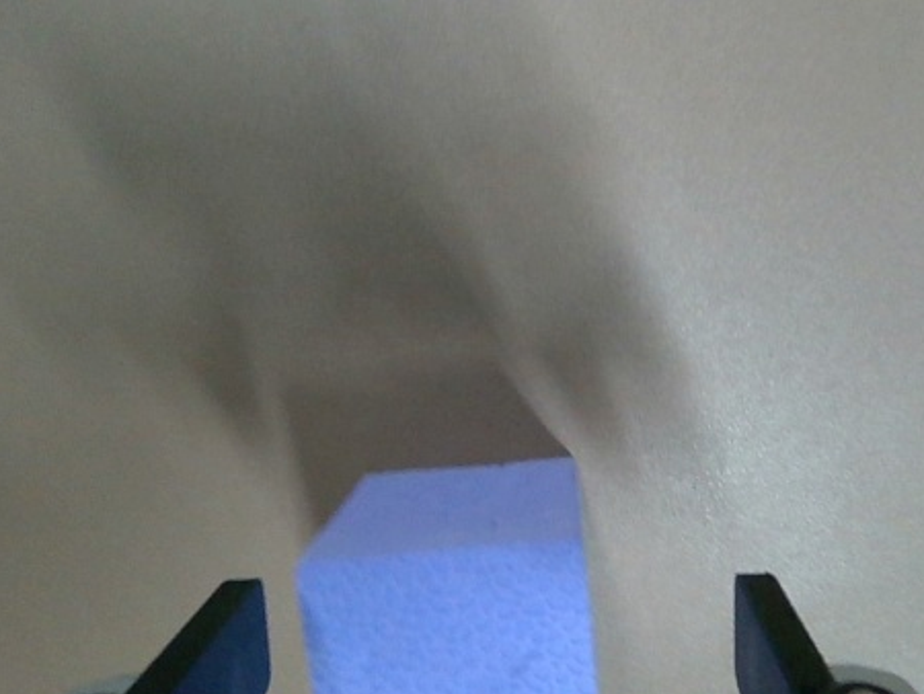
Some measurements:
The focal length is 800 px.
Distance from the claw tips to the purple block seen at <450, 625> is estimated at 1.4 cm.
